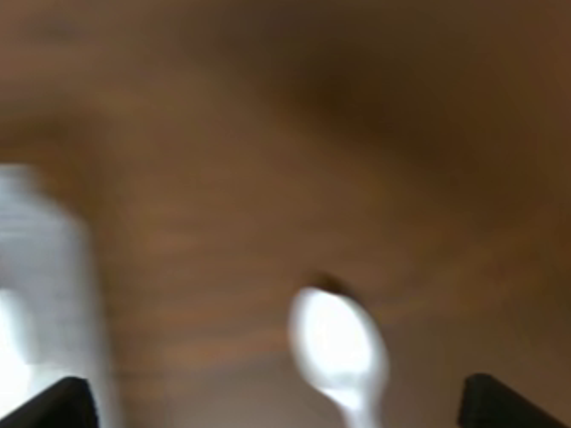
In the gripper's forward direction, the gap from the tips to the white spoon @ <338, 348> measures 7.4 in.
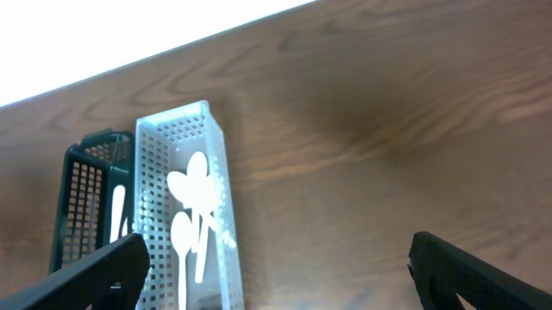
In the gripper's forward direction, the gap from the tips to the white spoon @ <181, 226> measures 11.8 in.
